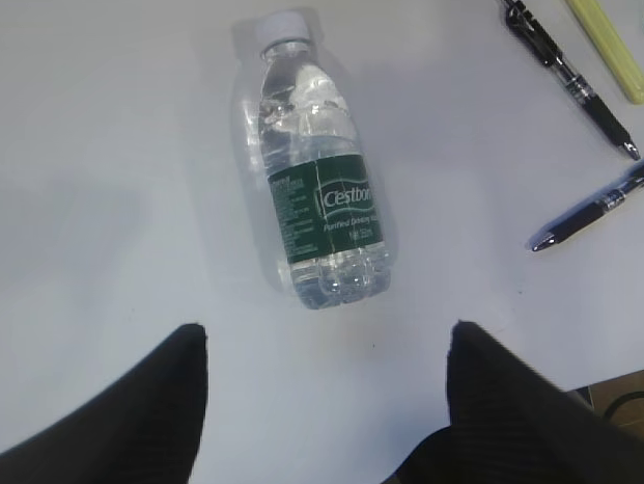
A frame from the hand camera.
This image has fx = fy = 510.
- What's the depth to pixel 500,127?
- 0.352 metres.
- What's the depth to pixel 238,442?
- 0.332 metres.
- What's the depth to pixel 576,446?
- 0.073 metres.
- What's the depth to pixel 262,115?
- 0.305 metres.
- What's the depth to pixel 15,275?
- 0.321 metres.
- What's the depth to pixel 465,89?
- 0.350 metres.
